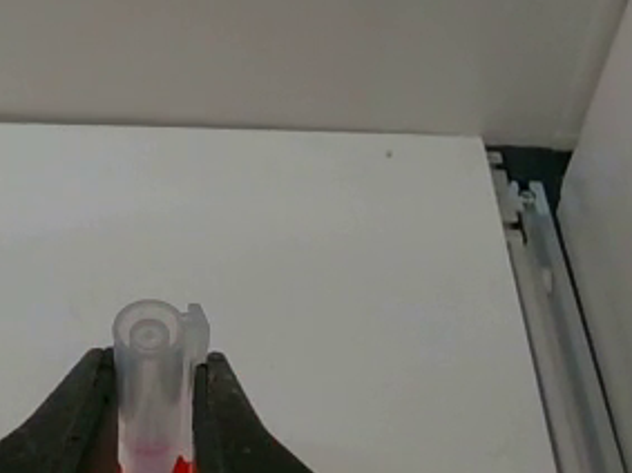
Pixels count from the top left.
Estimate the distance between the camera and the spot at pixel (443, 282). 22.8in
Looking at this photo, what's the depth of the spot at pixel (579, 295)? 25.5in
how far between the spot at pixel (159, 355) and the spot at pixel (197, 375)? 0.4in
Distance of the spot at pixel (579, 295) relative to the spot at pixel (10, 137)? 16.8in
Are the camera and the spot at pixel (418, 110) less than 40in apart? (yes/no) Yes
